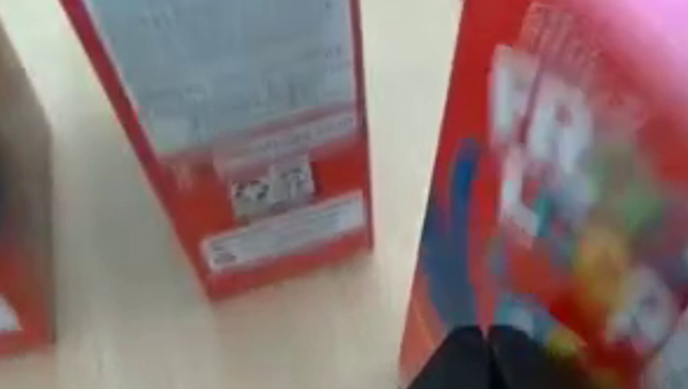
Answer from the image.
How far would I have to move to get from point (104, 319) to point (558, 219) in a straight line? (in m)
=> 0.13m
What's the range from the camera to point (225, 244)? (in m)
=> 0.16m
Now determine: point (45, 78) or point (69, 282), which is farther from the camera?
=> point (45, 78)
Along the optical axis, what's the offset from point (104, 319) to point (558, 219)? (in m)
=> -0.10m
